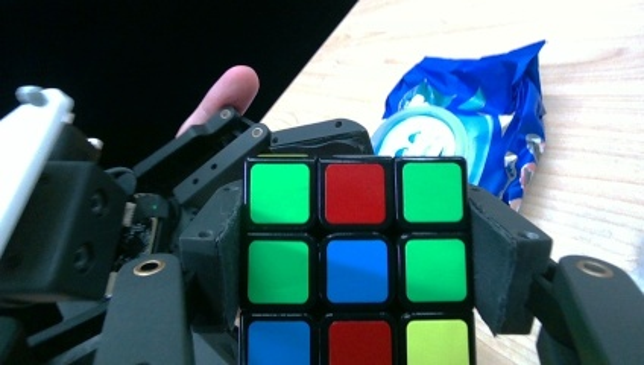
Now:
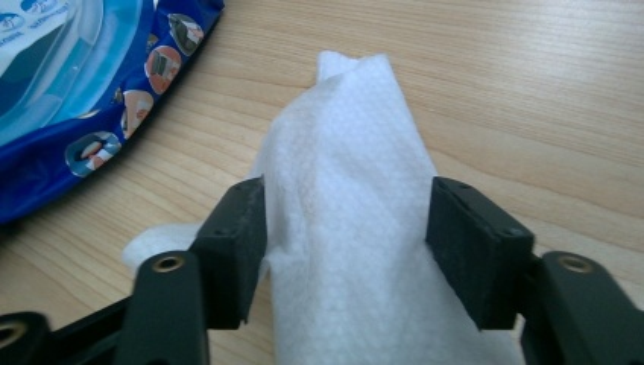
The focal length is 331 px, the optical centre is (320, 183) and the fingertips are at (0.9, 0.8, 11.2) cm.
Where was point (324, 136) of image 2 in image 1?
out of view
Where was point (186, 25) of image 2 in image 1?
[537, 142]
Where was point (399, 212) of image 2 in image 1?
out of view
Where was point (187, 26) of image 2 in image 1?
[538, 143]
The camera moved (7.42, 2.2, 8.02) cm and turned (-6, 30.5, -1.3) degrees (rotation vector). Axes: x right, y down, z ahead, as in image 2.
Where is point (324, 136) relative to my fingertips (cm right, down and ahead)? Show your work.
In image 1: out of view, so can't triangulate
Depth ≈ 11.0 cm
Right of the camera = (x - centre x) · depth / focal length = (324 - 320) · 11.0 / 331 = 0.1 cm
Down from the camera = (y - centre y) · depth / focal length = (136 - 183) · 11.0 / 331 = -1.6 cm
Offset = (right, down, depth) - fingertips = (0.1, -1.6, 11.0) - (0.9, 0.8, 11.2) = (-0.8, -2.4, -0.2) cm
Between the fingers? no
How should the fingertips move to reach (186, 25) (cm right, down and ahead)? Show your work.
In image 1: (537, 142)
Lens distortion: small
Without the rotation = (537, 142) rotated by (6, -30.5, 1.3) degrees = (338, 118)
Shift in x = 338 - 186 = 152 px
Pixels from centre = 338 - 320 = 18 px
Depth = (focal length · move right - pixels from centre · move ahead) / shift = (331 · 7.42 - 18 · 8.02) / 152 = (2456.02 - 144.36) / 152 = 2311.66 / 152 = 15.2 cm
Right of the camera = (x - centre x) · depth / focal length = (186 - 320) · 15.2 / 331 = -6.2 cm
Down from the camera = (y - centre y) · depth / focal length = (25 - 183) · 15.2 / 331 = -7.3 cm
Offset = (right, down, depth) - fingertips = (-6.2, -7.3, 15.2) - (0.9, 0.8, 11.2) = (-7.1, -8.1, 4.0) cm
Between the fingers? no
